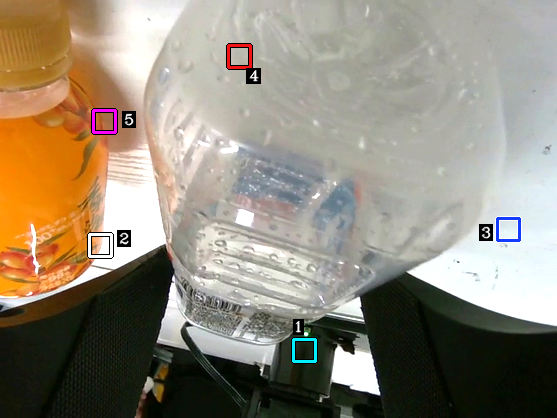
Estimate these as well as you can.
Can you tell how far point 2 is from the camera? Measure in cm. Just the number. 16.6
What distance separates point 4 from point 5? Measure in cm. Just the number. 8.3
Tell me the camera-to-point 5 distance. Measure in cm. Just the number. 14.8
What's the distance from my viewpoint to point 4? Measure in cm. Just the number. 9.7
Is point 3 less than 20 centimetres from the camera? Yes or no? Yes
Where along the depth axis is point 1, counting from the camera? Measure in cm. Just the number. 32.8
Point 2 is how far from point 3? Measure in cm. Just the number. 19.2
